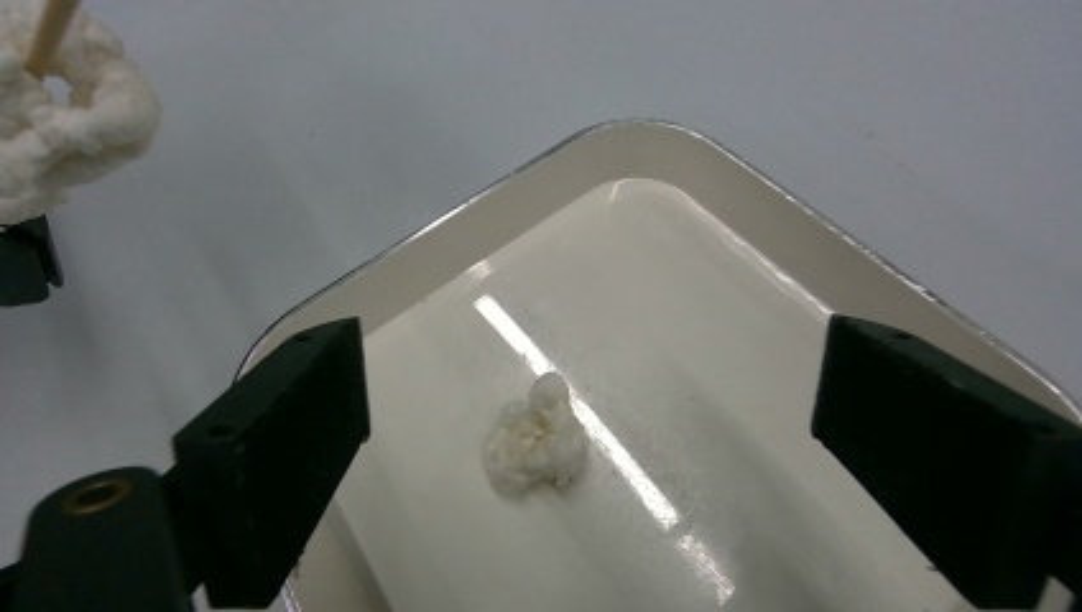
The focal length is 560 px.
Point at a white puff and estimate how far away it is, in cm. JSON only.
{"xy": [534, 452], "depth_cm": 12.3}
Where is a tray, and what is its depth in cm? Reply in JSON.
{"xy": [636, 274], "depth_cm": 15.9}
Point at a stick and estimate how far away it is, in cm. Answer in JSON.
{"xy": [47, 49], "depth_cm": 7.2}
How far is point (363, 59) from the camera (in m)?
0.229
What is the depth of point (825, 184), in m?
0.170
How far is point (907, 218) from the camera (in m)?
0.161
